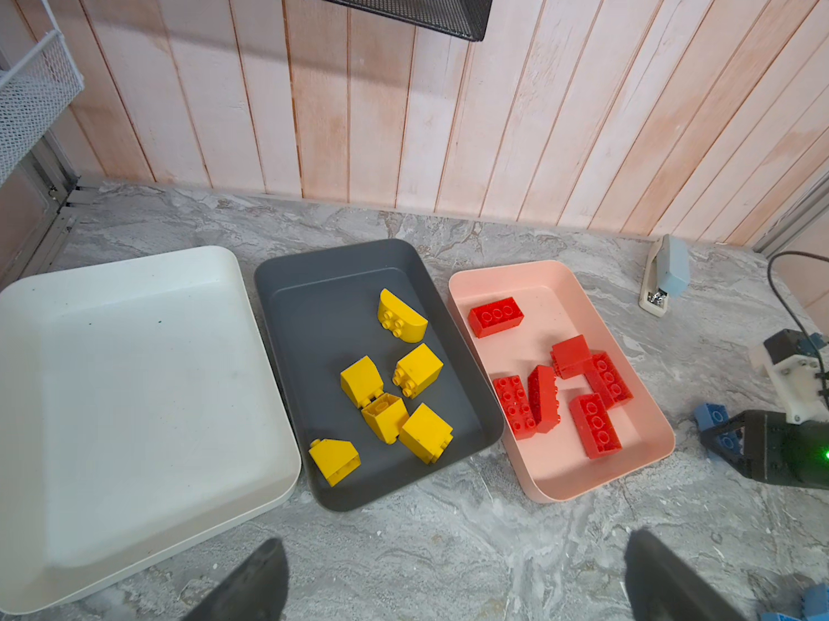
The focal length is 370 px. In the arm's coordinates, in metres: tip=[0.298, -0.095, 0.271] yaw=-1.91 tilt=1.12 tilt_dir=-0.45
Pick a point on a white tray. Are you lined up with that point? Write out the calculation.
White tray: at (137, 403)
Going straight down, the gripper lands at: (384, 615)
Gap right in the picture ≈ -0.237 m
Gap up in the picture ≈ 0.150 m
Picture right, in the arm's axes = (cos(yaw), sin(yaw)) = (cos(-1.91), sin(-1.91)) = (-0.333, -0.943)
Picture up, in the arm's axes = (-sin(yaw), cos(yaw)) = (0.943, -0.333)
Move = gap right · picture right + gap up · picture up = -0.237 · (-0.333, -0.943) + 0.150 · (0.943, -0.333) = (0.220, 0.174) m
Target = tip + move = (0.298, -0.095) + (0.220, 0.174) = (0.518, 0.079) m
Distance to move = √(0.220² + 0.174²) = 0.280 m
Lined up (within 0.02 m)? 0.280 ≥ 0.02, so no
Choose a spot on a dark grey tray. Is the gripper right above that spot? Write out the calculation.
Dark grey tray: at (316, 321)
Going straight down, the gripper lands at: (384, 615)
Gap right in the picture ≈ -0.105 m
Gap up in the picture ≈ 0.259 m
Picture right, in the arm's axes = (cos(yaw), sin(yaw)) = (cos(-1.91), sin(-1.91)) = (-0.333, -0.943)
Picture up, in the arm's axes = (-sin(yaw), cos(yaw)) = (0.943, -0.333)
Move = gap right · picture right + gap up · picture up = -0.105 · (-0.333, -0.943) + 0.259 · (0.943, -0.333) = (0.279, 0.013) m
Target = tip + move = (0.298, -0.095) + (0.279, 0.013) = (0.577, -0.082) m
Distance to move = √(0.279² + 0.013²) = 0.279 m
Lined up (within 0.02 m)? 0.279 ≥ 0.02, so no
